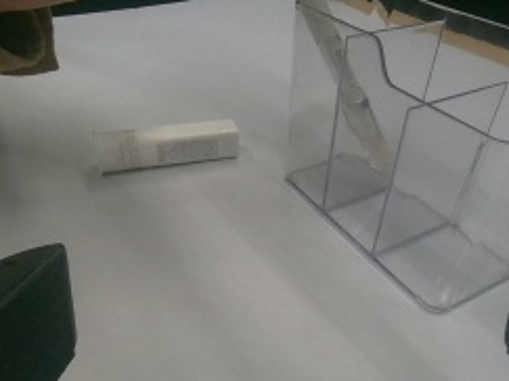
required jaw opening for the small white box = 0.023 m.
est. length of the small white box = 0.087 m.
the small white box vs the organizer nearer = The organizer.
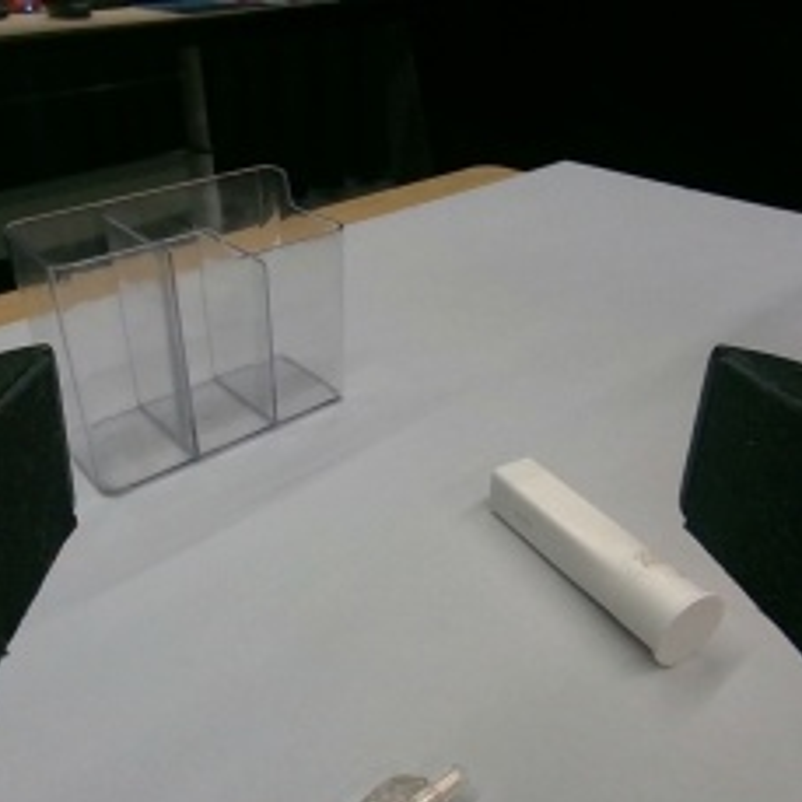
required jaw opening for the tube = 0.025 m.
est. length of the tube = 0.091 m.
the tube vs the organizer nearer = The tube.
